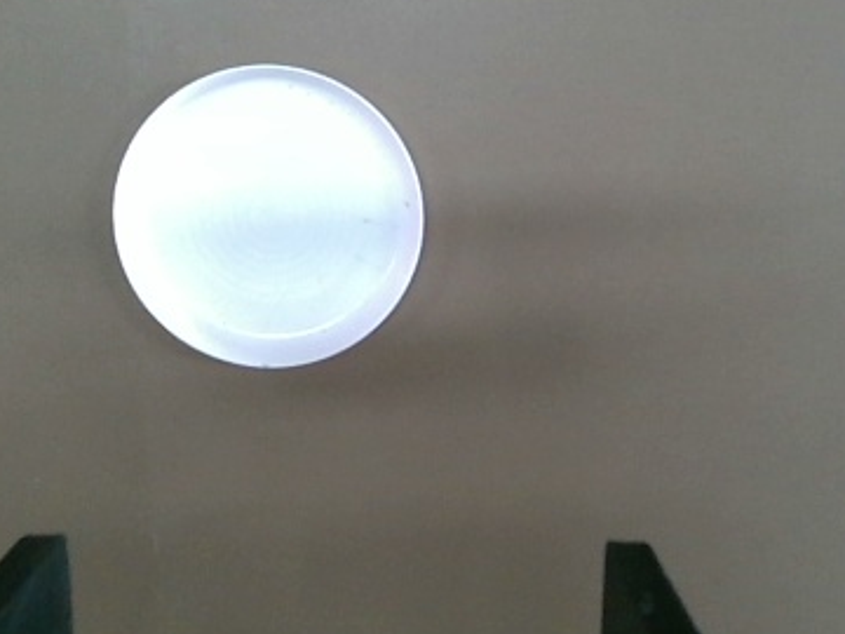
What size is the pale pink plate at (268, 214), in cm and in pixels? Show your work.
Real size ≈ 18.7 cm
Edges: (113, 216), (423, 216)
Size in the image = 423 - 113 = 310 px
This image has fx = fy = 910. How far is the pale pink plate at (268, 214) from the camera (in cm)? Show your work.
Depth = focal length · real size / size in the image = 910 · 18.7 / 310 = 54.9 cm
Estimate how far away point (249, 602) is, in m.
0.618
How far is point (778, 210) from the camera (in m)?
0.580
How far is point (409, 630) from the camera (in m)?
0.627
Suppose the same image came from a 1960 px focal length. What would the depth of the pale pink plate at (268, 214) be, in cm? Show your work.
Depth = focal length · real size / size in the image = 1960 · 18.7 / 310 = 118.2 cm
